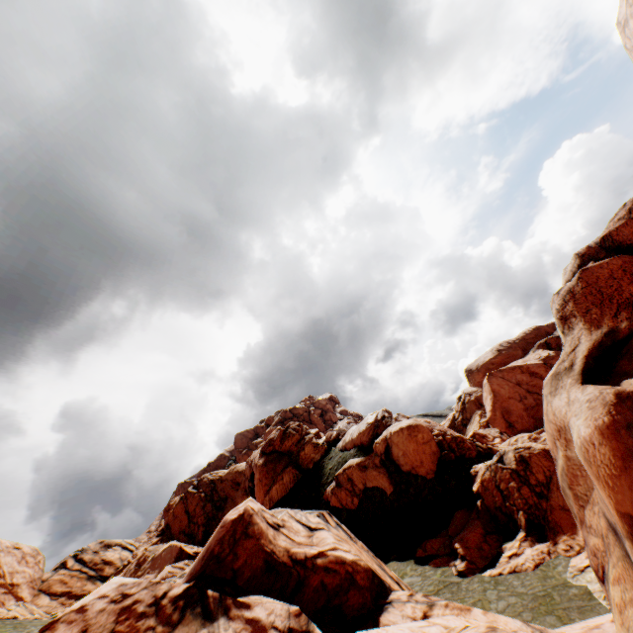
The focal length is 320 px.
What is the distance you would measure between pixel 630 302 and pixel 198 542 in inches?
2498

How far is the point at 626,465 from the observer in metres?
5.77

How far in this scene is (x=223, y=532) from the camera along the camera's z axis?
11.9 metres

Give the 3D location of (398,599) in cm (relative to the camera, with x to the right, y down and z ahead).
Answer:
(305, 1059, 1183)

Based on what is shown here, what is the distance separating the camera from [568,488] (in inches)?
365

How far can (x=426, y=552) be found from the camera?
23.6m

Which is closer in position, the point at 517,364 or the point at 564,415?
the point at 564,415

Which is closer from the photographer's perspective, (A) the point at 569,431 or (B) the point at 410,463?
(A) the point at 569,431

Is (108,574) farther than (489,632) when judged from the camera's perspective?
Yes

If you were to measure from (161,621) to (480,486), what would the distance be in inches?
954

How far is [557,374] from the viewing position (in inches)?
404

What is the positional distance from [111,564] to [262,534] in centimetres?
8026

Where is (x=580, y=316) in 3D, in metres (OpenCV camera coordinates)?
(9.11, -0.02, 10.94)

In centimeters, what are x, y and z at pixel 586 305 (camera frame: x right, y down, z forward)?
(949, -40, 1114)

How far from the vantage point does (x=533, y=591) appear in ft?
51.5

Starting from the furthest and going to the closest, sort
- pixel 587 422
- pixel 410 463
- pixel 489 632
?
1. pixel 410 463
2. pixel 587 422
3. pixel 489 632

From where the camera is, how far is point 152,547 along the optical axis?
126 ft

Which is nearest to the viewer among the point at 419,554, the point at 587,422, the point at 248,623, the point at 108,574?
the point at 587,422

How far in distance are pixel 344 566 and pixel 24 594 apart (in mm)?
80447

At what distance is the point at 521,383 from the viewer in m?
55.8

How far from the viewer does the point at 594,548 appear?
8.09 m

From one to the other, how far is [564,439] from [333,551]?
9234 millimetres

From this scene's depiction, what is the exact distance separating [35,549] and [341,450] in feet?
233
